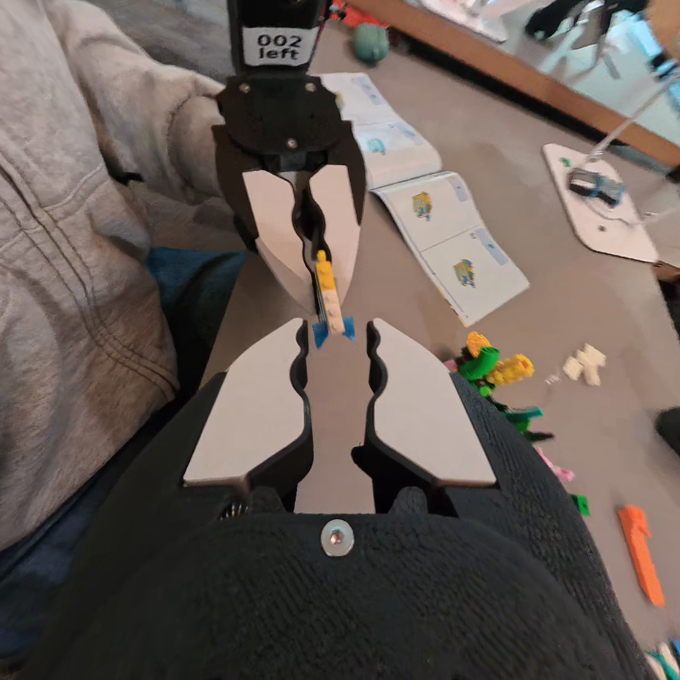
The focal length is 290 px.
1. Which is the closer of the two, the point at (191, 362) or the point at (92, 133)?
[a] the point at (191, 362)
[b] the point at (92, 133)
[b] the point at (92, 133)
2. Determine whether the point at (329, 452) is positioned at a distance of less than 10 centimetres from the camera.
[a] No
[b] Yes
[a] No
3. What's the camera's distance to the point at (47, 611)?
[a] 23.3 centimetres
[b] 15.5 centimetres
[a] 23.3 centimetres
